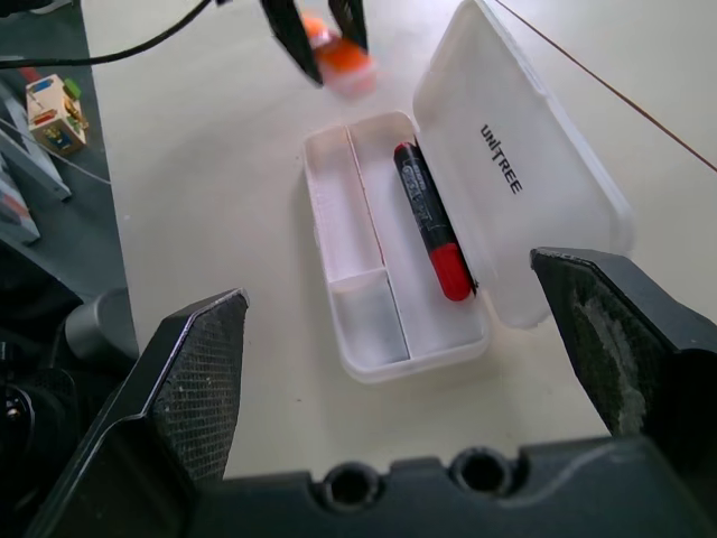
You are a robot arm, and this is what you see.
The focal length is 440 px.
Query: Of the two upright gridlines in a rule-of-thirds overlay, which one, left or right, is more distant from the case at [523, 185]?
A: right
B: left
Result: B: left
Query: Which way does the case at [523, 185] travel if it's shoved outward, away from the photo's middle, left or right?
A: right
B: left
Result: A: right
